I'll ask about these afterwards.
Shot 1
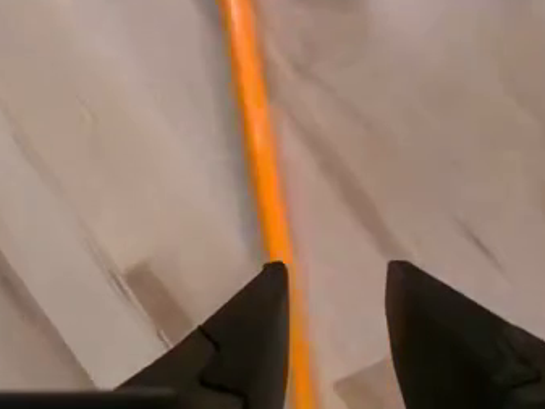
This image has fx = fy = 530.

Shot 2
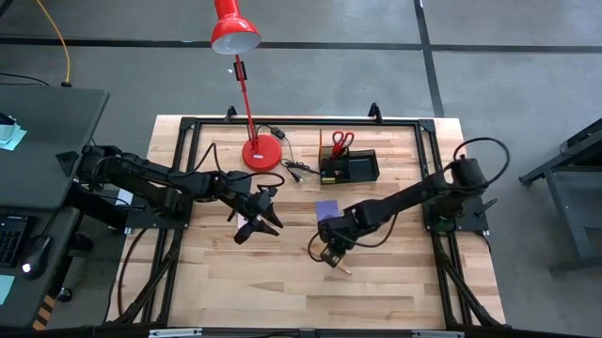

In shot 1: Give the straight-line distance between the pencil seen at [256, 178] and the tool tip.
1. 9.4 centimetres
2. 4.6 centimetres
2
